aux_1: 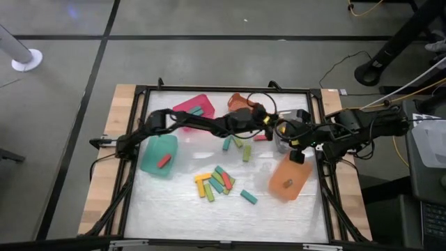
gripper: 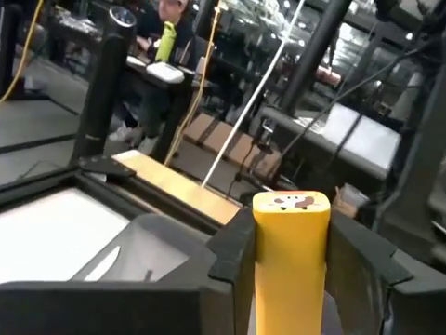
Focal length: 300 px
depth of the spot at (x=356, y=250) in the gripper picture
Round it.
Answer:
approximately 7 centimeters
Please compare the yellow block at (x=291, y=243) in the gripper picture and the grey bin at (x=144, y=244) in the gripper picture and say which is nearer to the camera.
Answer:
the yellow block
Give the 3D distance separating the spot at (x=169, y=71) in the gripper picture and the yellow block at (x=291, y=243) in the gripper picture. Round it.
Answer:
approximately 167 centimeters
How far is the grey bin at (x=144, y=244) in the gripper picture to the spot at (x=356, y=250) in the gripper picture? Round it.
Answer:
approximately 24 centimeters
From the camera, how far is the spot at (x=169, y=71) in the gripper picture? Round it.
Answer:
approximately 165 centimeters
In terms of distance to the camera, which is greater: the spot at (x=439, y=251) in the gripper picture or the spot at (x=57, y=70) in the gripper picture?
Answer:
the spot at (x=57, y=70) in the gripper picture
